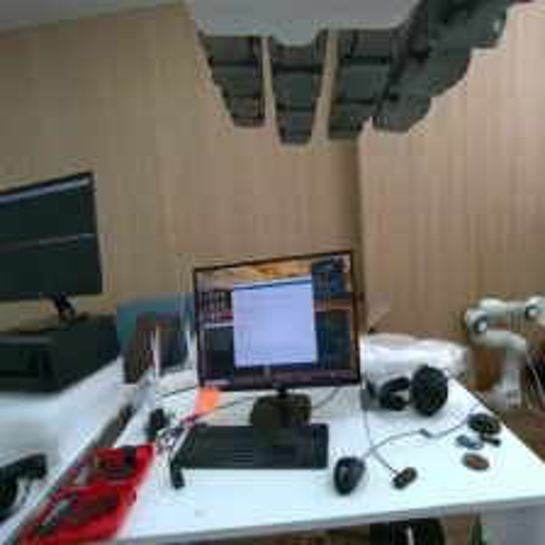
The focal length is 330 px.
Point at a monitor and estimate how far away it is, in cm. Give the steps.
Location: (276, 319)
Endpoints: (199, 335), (356, 322)
Apparent size = √((356 − 199)² + (335 − 322)²) = 158 px
Physical size ≈ 51.7 cm
Distance = focal length × physical size ÷ apparent size = 330 × 51.7 ÷ 158 = 108.0 cm
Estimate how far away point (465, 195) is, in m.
2.421
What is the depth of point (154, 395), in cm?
116.3
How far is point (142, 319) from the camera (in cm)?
245.8
